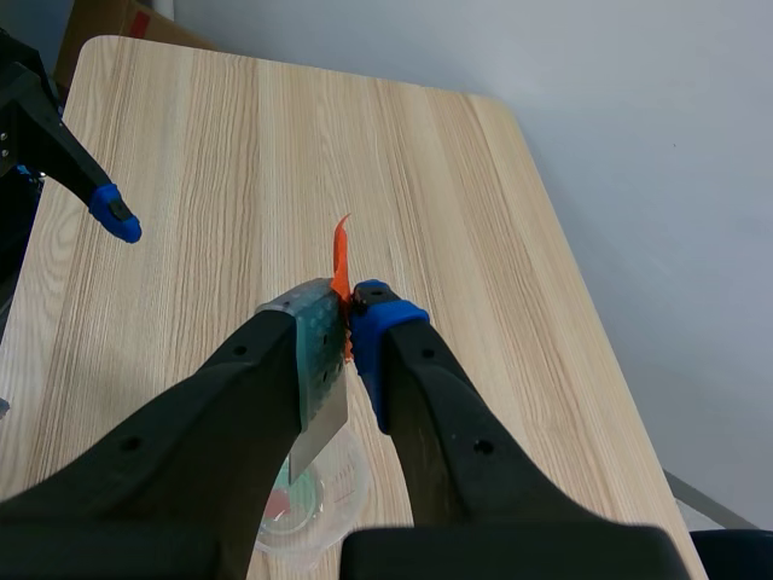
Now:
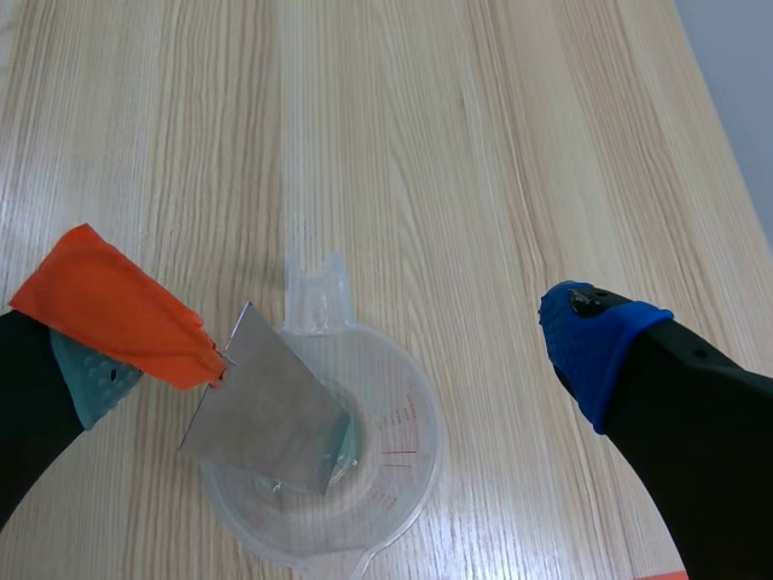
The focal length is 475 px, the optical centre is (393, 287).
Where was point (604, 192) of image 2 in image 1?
[491, 313]
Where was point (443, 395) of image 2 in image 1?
[377, 462]
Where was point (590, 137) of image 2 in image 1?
[480, 273]
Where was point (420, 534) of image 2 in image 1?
hidden
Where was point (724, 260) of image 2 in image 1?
[579, 358]
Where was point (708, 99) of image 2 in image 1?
[566, 243]
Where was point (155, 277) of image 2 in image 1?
[173, 383]
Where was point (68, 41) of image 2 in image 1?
hidden
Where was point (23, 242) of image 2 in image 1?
[80, 361]
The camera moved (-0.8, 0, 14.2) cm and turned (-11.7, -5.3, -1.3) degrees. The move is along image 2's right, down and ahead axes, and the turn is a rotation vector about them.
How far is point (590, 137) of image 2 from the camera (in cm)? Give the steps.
Same point in image 1: (480, 273)
Lens distortion: small
With the camera's turn undone = (480, 273) rotated by (11.7, 5.3, 1.3) degrees = (531, 175)
Disparity in x = 531 - 590 = -59 px
Pixels from centre = 531 - 393 = 138 px
Depth = (focal length * move right - pixels from centre * move ahead) / disparity = (475 * (-0.8) - 138 * 14.2) / (-59) = (-380 - 1959.6) / (-59) = -2339.6 / (-59) = 39.7 cm
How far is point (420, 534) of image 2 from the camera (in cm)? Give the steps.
Same point in image 1: hidden, so can't triangulate
Depth by eye ~ 25.8 cm
